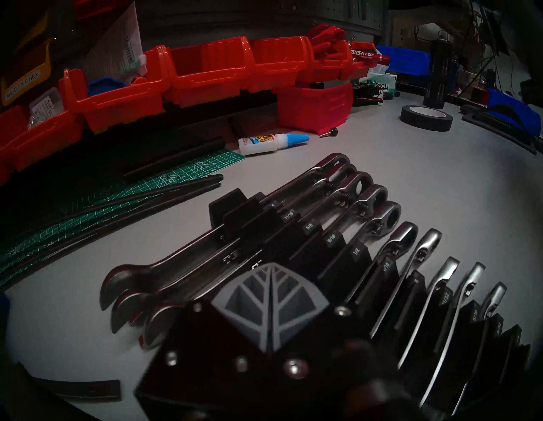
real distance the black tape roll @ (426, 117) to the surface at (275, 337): 48.2 centimetres
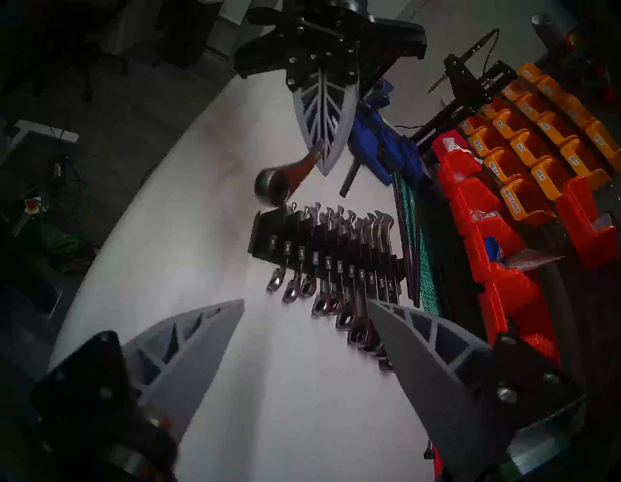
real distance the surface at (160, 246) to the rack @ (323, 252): 17.1 centimetres
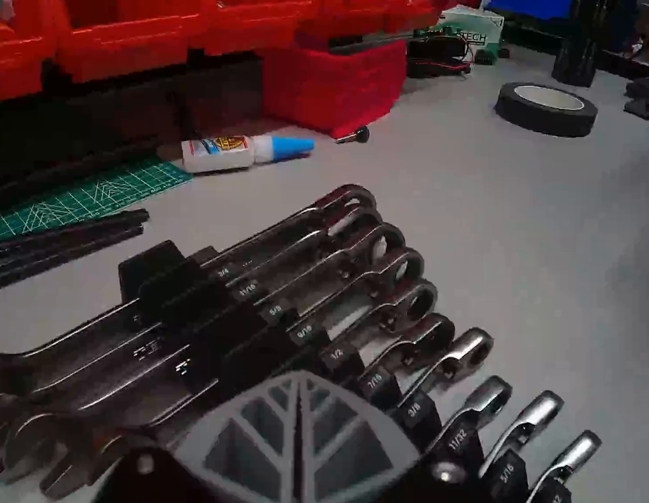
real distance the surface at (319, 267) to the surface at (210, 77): 42.7 centimetres
